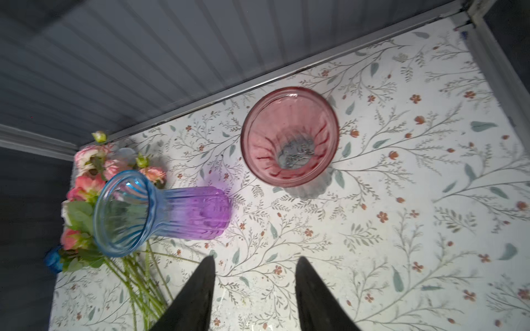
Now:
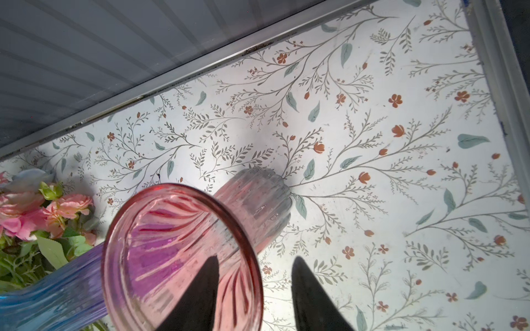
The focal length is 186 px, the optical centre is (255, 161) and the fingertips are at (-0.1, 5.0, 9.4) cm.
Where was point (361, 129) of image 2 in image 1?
[388, 119]
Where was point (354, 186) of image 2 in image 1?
[385, 162]
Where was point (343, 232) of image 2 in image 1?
[377, 200]
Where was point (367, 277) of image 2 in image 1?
[401, 239]
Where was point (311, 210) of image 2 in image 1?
[348, 181]
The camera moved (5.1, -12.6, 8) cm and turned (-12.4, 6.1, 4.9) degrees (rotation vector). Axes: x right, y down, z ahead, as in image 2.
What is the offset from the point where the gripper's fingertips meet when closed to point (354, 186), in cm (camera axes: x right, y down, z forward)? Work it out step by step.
Same point in image 1: (385, 162)
Lens distortion: small
Corrected for the turn = (385, 162) rotated by (12.4, -6.1, -4.9) degrees = (358, 112)
Disparity in y = 112 - 186 = -74 px
Pixels from centre = 112 - 161 = -49 px
Depth = (focal length * move down - pixels from centre * move ahead) / disparity = (186 * (-12.6) - (-49) * 8) / (-74) = (-2343.6 - (-392)) / (-74) = -1951.6 / (-74) = 26.4 cm
Right of the camera: about 14.1 cm
Down from the camera: about 3.4 cm
From the fingertips = (right, down, depth) - fingertips = (14.1, 3.4, 26.4) - (-0.1, 5.0, 9.4) = (14.2, -1.6, 17.0) cm
Between the fingers? no
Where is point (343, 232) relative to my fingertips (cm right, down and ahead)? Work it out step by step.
Same point in image 1: (377, 200)
Lens distortion: small
Corrected for the turn = (377, 200) rotated by (12.4, -6.1, -4.9) degrees = (350, 149)
Disparity in y = 149 - 232 = -83 px
Pixels from centre = 149 - 161 = -12 px
Depth = (focal length * move down - pixels from centre * move ahead) / disparity = (186 * (-12.6) - (-12) * 8) / (-83) = (-2343.6 - (-96)) / (-83) = -2247.6 / (-83) = 27.1 cm
Right of the camera: about 12.8 cm
Down from the camera: about 9.8 cm
From the fingertips = (right, down, depth) - fingertips = (12.8, 9.8, 27.1) - (-0.1, 5.0, 9.4) = (12.9, 4.8, 17.7) cm
Between the fingers? no
